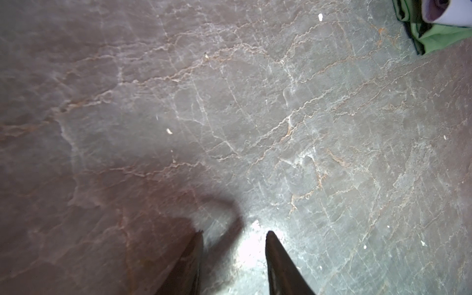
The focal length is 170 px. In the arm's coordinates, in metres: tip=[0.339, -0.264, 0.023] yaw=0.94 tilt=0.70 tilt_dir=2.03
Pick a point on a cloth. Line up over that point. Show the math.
Cloth: at (426, 36)
Where the gripper would land: (227, 233)
Offset right in the picture ≈ 0.250 m
Offset up in the picture ≈ 0.191 m
Picture right, in the arm's axes = (cos(yaw), sin(yaw)) = (cos(0.94), sin(0.94)) = (0.590, 0.808)
Picture up, in the arm's axes = (-sin(yaw), cos(yaw)) = (-0.808, 0.590)
Move = offset right · picture right + offset up · picture up = 0.250 · (0.590, 0.808) + 0.191 · (-0.808, 0.590) = (-0.007, 0.315) m
Goal = tip + move = (0.339, -0.264) + (-0.007, 0.315) = (0.332, 0.051) m
Distance to move = √((-0.007)² + 0.315²) = 0.315 m
Lined up to begin with (within 0.02 m)? 0.315 ≥ 0.02, so no
